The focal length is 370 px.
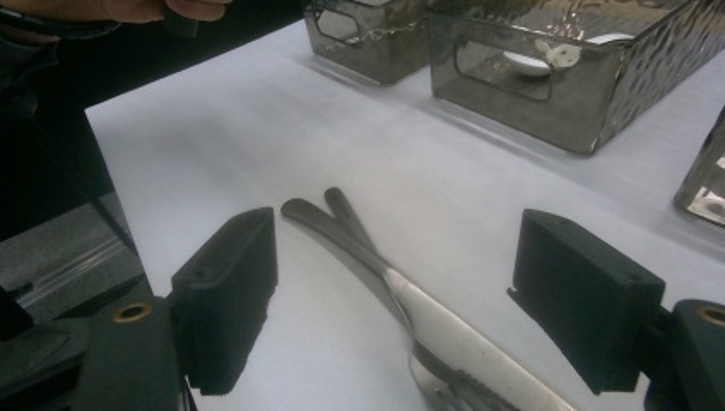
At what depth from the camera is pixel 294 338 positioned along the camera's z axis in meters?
0.20

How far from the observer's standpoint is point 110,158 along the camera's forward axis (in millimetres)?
370

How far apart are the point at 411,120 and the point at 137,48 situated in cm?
119.0

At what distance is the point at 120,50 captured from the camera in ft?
3.77

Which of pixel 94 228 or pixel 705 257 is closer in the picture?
pixel 705 257

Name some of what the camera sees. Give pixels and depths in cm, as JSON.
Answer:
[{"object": "fork", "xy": [363, 235], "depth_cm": 23.8}, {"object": "knife", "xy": [443, 329], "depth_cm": 18.6}]

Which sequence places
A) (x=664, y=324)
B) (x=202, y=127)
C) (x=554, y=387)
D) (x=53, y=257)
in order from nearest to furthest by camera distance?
1. (x=664, y=324)
2. (x=554, y=387)
3. (x=202, y=127)
4. (x=53, y=257)

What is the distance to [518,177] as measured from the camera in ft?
0.83

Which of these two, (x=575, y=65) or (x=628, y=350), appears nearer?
(x=628, y=350)

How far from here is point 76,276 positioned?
1.33 meters

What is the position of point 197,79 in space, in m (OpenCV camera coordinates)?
(-0.209, -0.160, 0.470)

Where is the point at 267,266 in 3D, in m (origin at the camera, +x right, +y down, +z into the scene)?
(-0.023, 0.015, 0.091)

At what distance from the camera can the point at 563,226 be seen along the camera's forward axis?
0.09m

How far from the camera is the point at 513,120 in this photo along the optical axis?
0.28 m

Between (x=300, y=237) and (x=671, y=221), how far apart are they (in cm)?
21.9

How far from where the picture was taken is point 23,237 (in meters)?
1.52

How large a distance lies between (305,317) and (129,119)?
0.36 meters

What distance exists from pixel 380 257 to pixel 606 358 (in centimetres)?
15.7
